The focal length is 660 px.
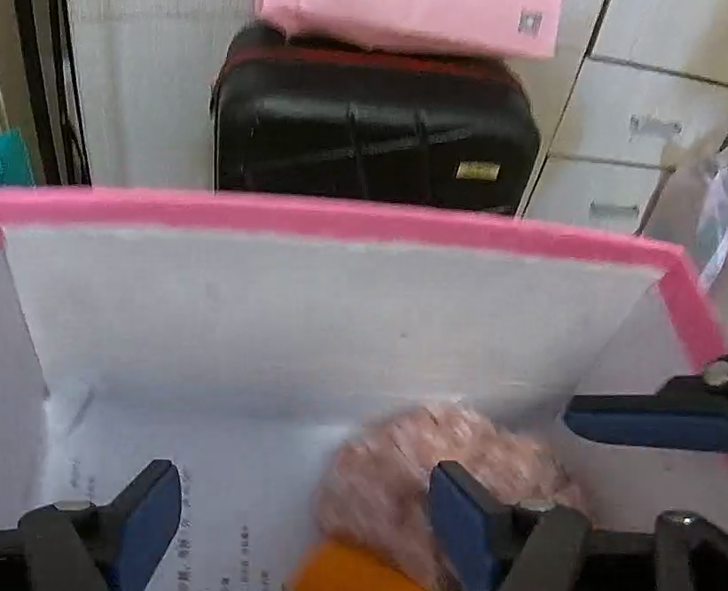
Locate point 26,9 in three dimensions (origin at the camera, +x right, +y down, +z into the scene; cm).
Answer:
(-29.8, -26.4, 50.2)

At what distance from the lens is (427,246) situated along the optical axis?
0.181m

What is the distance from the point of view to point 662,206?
1087mm

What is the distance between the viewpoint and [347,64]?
2.213ft

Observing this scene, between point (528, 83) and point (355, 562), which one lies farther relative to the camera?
point (528, 83)

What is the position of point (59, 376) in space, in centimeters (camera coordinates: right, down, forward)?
(-10.4, 2.7, 20.9)

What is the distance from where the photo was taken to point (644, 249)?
187 millimetres

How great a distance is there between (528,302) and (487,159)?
52.5 centimetres

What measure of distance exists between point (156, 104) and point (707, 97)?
33.58 inches

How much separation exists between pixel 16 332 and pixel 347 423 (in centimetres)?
12.2

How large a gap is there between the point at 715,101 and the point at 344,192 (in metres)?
0.689

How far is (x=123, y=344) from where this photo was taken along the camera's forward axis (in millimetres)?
200

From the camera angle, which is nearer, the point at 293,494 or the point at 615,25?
the point at 293,494

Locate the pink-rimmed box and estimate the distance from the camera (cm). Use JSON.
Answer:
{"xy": [318, 216], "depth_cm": 17.1}

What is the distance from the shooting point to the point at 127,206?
0.527 ft

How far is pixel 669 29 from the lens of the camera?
0.844 metres

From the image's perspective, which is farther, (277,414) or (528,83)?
(528,83)

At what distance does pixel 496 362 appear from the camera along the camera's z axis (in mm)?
222
